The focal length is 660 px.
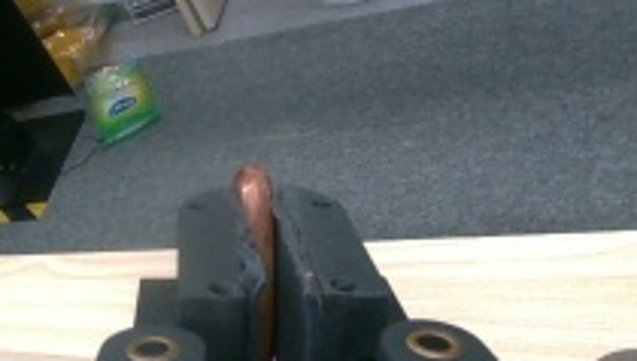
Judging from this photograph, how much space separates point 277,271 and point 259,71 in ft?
4.89

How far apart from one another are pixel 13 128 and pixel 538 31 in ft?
3.85

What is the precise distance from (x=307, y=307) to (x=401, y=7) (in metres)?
1.54

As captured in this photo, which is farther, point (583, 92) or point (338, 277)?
point (583, 92)

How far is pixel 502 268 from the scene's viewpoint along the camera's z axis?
344mm

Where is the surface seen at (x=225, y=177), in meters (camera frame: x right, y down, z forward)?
(-0.194, -0.006, 1.358)

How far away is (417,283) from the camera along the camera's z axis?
35.1cm

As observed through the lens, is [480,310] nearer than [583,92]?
Yes

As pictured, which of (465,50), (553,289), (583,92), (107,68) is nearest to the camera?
(553,289)

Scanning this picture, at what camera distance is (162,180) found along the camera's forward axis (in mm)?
1406

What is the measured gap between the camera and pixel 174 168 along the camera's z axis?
1.42 metres

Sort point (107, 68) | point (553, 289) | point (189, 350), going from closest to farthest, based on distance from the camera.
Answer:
point (189, 350) < point (553, 289) < point (107, 68)

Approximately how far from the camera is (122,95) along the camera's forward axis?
1568 mm

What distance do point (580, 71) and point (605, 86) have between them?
5.7 centimetres

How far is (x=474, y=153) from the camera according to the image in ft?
4.03

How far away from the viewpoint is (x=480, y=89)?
1.32m

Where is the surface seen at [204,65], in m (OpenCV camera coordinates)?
(-0.287, -0.289, 1.639)

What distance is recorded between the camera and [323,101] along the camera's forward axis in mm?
1423

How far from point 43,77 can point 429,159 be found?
83.7cm

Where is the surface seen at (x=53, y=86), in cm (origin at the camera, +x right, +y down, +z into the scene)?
(-59.7, -21.4, 141.5)

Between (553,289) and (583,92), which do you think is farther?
(583,92)

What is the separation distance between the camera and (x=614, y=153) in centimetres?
115.6

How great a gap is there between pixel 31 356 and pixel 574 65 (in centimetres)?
115.4
